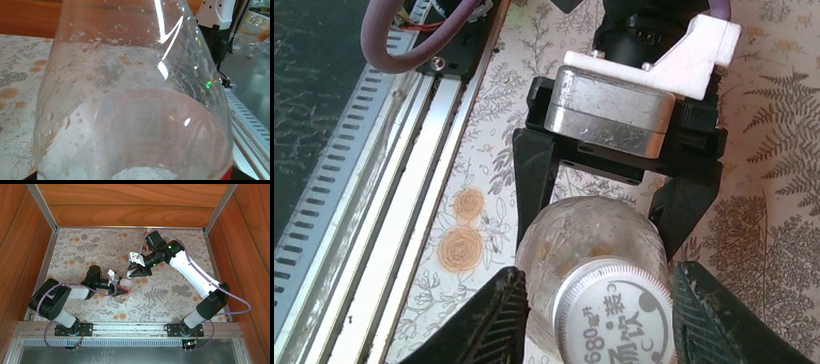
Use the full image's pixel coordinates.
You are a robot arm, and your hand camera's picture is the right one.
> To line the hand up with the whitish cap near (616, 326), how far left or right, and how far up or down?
The move is 0.4 cm to the right and 0.7 cm down.
